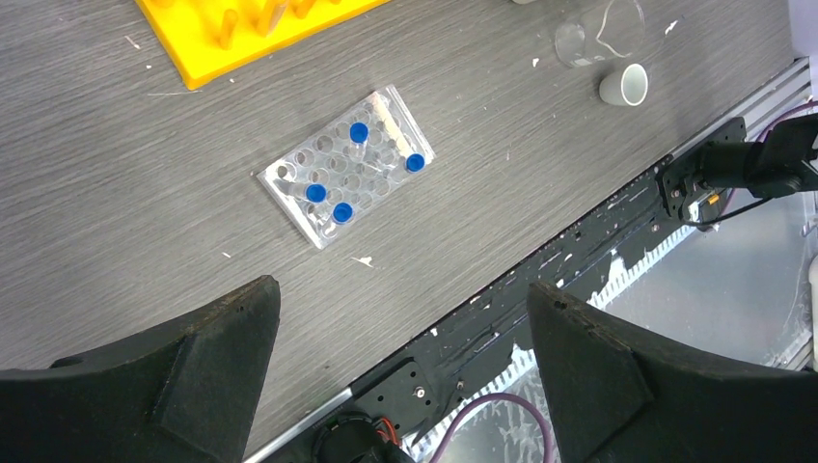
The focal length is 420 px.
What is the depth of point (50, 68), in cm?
27.5
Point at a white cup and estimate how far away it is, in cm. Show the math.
Position in the image: (623, 87)
Edge pixels: (600, 84), (647, 84)
Size in pixels = 647 − 600 = 47 px
Real size ≈ 5.2 cm
Depth = focal length × real size ÷ size in pixels = 420 × 5.2 ÷ 47 = 46.5 cm
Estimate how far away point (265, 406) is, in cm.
37.1
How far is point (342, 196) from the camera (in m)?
0.364
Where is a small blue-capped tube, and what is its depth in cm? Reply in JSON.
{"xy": [359, 130], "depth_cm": 29.3}
